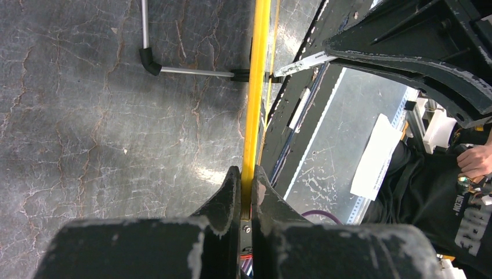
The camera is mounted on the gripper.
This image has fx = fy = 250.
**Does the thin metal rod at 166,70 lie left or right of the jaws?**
left

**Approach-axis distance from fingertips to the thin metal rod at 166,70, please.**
roughly 13 cm

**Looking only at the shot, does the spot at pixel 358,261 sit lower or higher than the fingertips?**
lower

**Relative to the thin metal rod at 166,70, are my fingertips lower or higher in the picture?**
lower

